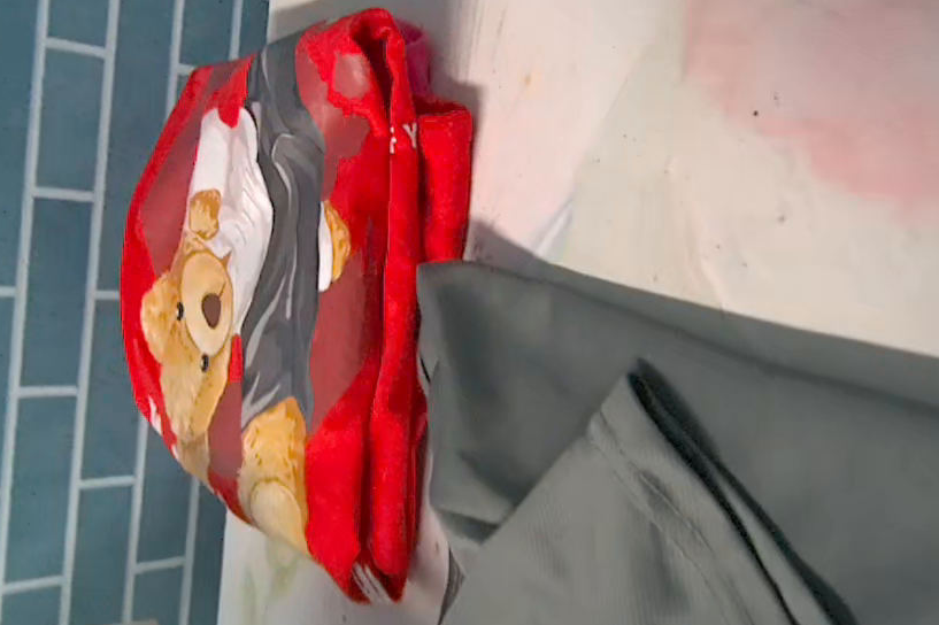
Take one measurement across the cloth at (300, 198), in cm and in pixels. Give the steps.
Real span ≈ 20.1 cm
Edges: (248, 521), (329, 23)
Span in the image = sqrt((329 - 248)^2 + (521 - 23)^2) = 505 px
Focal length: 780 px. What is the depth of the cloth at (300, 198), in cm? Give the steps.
Depth = focal length * real span / span in the image = 780 * 20.1 / 505 = 31.0 cm
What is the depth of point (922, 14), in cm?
15.8
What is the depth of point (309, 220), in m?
0.310
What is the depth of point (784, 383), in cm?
17.9
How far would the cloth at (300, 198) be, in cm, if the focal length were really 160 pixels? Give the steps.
Depth = focal length * real span / span in the image = 160 * 20.1 / 505 = 6.4 cm
